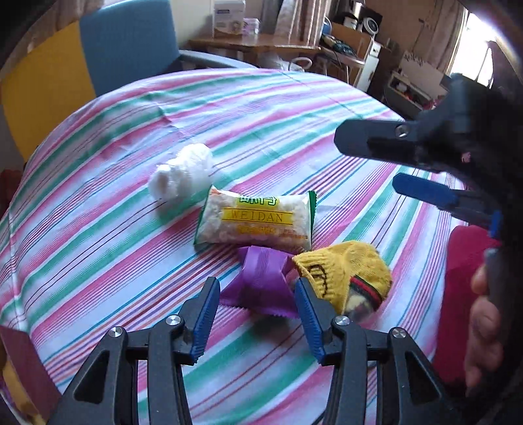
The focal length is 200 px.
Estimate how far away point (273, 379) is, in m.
0.12
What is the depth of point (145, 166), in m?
0.21
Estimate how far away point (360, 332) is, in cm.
6.1
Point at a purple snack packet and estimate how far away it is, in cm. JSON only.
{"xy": [260, 286], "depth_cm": 12.7}
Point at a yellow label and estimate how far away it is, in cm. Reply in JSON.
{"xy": [231, 214], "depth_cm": 16.5}
